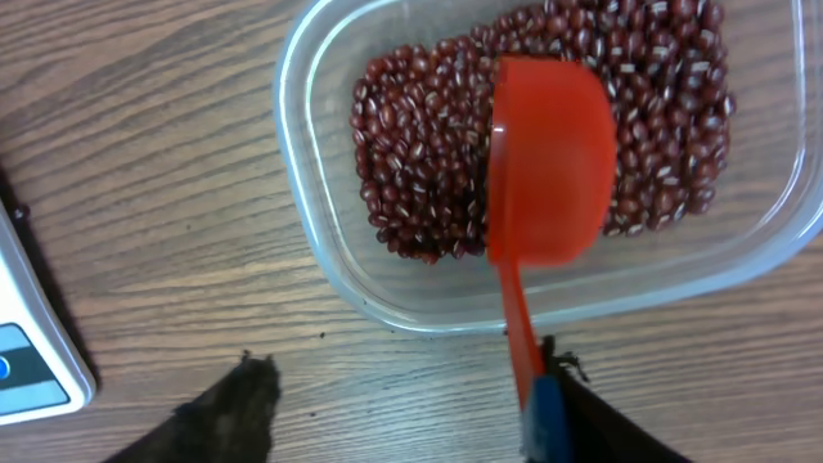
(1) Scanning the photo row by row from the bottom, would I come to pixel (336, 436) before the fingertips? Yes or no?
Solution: yes
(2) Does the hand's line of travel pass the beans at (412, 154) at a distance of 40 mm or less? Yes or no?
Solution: yes
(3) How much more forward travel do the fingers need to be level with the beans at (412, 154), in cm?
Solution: about 9.4 cm
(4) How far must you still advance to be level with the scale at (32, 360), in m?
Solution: about 0.101 m
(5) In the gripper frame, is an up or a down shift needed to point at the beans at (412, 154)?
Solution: up
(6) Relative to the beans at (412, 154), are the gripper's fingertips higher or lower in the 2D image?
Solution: lower
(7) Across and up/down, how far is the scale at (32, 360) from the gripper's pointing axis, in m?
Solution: left by 0.204 m and down by 0.087 m
